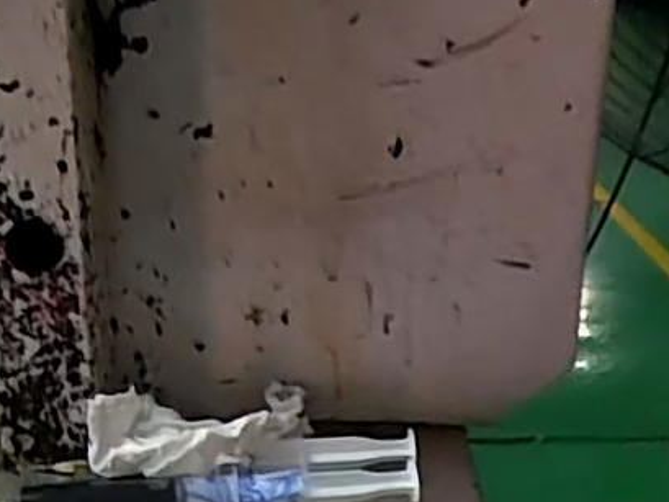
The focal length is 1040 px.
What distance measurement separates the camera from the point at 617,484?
2119mm

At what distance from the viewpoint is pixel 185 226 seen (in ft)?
1.402

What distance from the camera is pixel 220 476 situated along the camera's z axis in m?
0.387

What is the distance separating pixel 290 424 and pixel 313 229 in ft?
0.261

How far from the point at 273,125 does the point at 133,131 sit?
0.056m

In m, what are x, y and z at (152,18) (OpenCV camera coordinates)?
(-0.069, -0.089, 0.396)

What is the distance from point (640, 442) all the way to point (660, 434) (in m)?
0.051

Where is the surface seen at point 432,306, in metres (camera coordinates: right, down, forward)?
(0.041, 0.023, 0.442)

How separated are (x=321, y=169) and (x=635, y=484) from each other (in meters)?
1.881

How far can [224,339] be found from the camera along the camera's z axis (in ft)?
1.468

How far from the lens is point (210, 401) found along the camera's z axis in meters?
0.456

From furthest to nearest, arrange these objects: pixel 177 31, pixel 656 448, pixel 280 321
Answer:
1. pixel 656 448
2. pixel 280 321
3. pixel 177 31

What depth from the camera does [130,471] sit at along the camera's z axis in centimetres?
39.1

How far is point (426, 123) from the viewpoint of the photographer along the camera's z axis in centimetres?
41.2

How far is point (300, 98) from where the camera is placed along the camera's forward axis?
409mm

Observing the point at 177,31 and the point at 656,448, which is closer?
the point at 177,31

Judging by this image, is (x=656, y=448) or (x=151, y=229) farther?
(x=656, y=448)

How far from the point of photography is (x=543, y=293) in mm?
437

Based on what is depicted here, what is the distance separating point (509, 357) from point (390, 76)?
131 millimetres

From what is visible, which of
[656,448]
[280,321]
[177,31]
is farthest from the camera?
[656,448]

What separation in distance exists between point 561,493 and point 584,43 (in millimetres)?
1821

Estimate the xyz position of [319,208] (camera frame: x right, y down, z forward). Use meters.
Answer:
(-0.006, -0.017, 0.423)

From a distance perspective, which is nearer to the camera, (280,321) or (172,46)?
(172,46)
